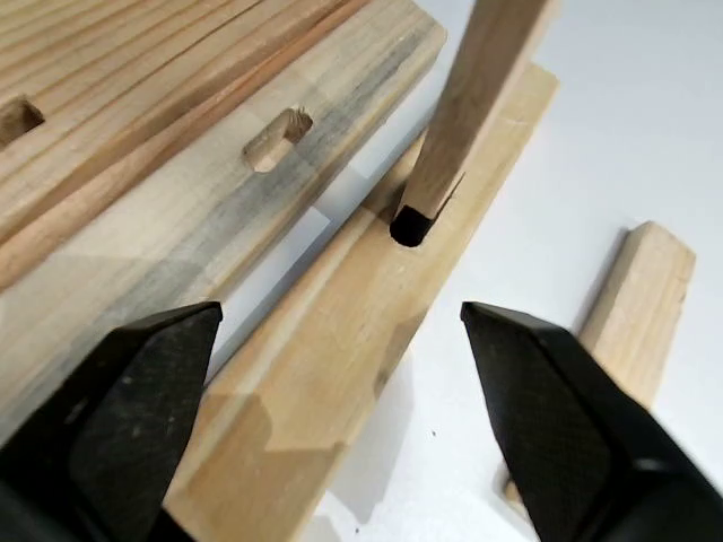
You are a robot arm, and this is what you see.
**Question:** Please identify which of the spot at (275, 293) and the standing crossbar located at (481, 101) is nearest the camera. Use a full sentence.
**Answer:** Between the spot at (275, 293) and the standing crossbar located at (481, 101), the one that comes first in depth is the standing crossbar located at (481, 101).

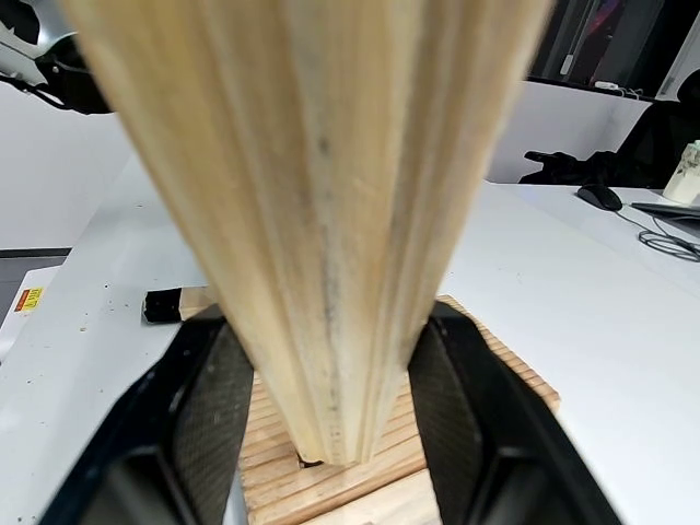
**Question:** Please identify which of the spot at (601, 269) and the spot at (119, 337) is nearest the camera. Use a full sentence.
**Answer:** Between the spot at (601, 269) and the spot at (119, 337), the one that comes first in depth is the spot at (119, 337).

